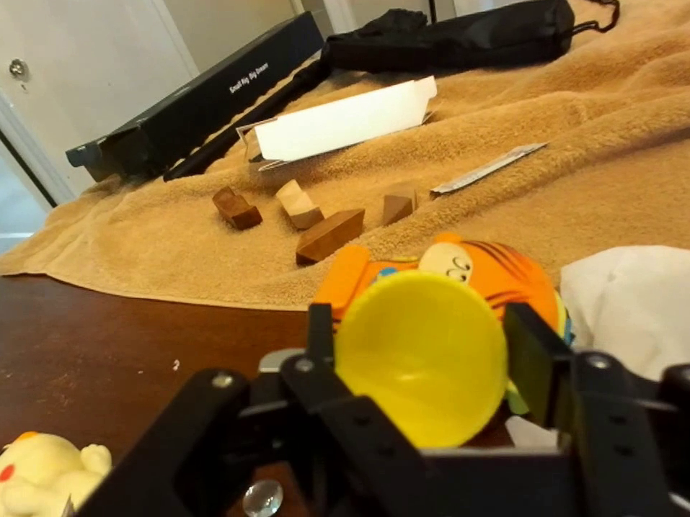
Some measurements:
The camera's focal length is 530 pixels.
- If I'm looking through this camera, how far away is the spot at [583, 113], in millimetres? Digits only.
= 414
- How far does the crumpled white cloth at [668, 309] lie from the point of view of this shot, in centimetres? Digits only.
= 24.8
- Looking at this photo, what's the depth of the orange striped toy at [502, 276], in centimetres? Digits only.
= 24.6
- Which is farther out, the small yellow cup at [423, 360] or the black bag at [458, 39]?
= black bag
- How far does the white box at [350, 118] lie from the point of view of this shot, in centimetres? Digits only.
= 49.0
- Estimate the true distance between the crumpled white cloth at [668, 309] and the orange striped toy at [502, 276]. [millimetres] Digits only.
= 76
